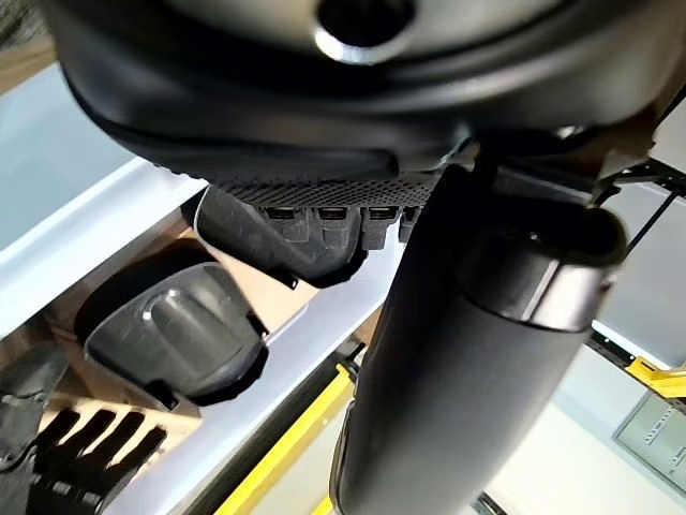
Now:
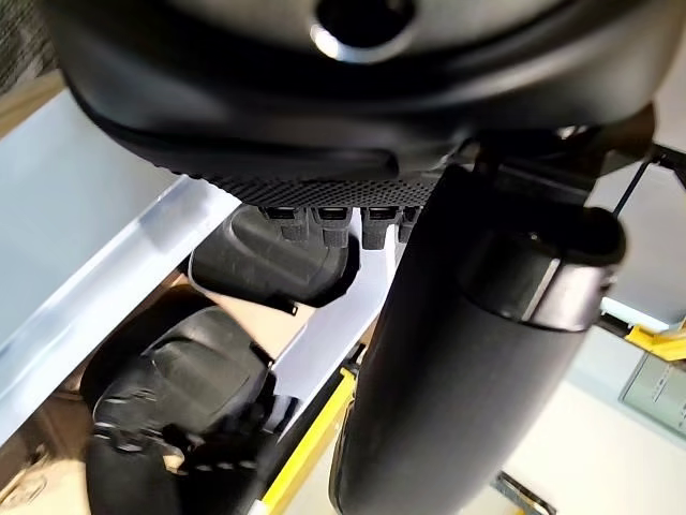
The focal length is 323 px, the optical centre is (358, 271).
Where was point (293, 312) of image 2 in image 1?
[293, 286]
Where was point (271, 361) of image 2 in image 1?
[266, 332]
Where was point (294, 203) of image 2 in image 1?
on the gripper
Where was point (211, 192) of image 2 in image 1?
hidden
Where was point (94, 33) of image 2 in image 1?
on the gripper
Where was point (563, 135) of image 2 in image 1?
on the gripper
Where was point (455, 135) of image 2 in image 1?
on the gripper
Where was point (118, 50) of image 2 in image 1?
on the gripper
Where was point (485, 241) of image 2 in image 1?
on the gripper
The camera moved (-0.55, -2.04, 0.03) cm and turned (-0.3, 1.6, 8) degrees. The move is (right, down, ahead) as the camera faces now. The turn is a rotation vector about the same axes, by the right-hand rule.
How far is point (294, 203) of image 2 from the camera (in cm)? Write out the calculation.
In image 1: it moves with the camera, so can't triangulate
Depth by eye ≈ 9.2 cm
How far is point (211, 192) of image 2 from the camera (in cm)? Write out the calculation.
In image 1: hidden, so can't triangulate
Depth by eye ≈ 20.1 cm
